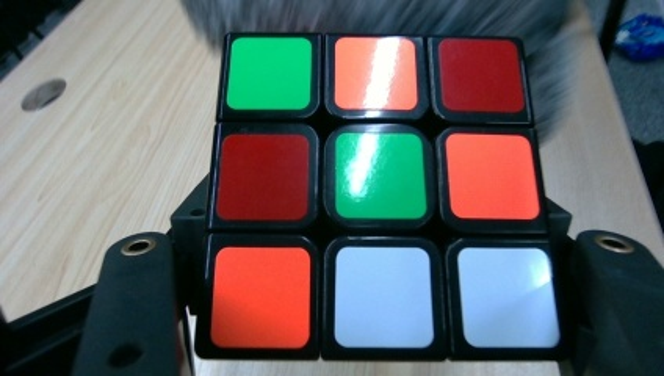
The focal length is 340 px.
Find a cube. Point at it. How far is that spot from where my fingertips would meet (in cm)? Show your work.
Where the fingertips would meet: at (362, 194), depth ~ 11.2 cm
Cube: at (379, 195), depth ~ 7.0 cm
Ahead = object depth - fingertip depth = 7.0 - 11.2 = -4.2 cm
Right of the fingertips ~ 0.0 cm
Down from the fingertips ~ -0.1 cm
Straight-line distance = sqrt(ahead**2 + right**2 + down**2) = sqrt((-4.2)**2 + 0.0**2 + (-0.1)**2) = 4.2 cm
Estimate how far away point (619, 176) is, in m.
0.194
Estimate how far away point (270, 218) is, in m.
0.070
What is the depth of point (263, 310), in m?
0.065
